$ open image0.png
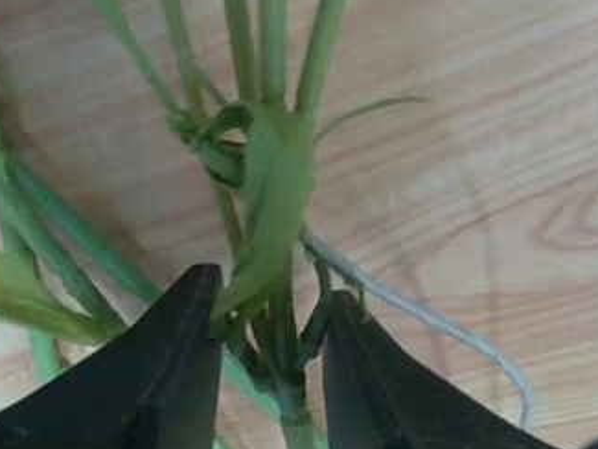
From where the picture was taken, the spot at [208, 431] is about 151 millimetres away.
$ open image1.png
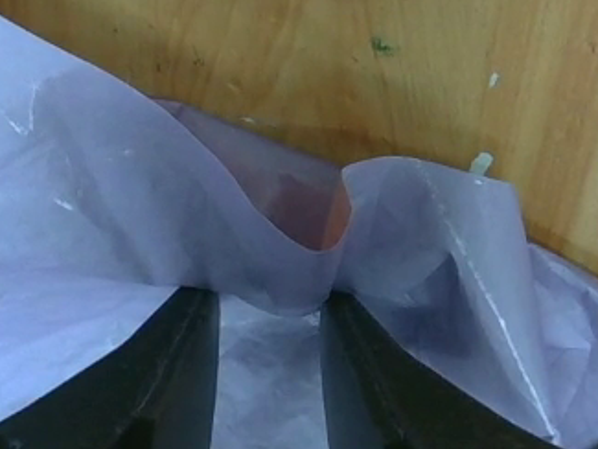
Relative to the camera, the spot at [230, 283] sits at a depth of 141 millimetres.
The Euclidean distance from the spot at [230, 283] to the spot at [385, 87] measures 44 millimetres.
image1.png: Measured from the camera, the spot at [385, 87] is 128 millimetres away.
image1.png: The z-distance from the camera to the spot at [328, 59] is 128 millimetres.
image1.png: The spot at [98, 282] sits 147 millimetres from the camera.
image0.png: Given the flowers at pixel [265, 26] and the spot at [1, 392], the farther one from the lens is the spot at [1, 392].
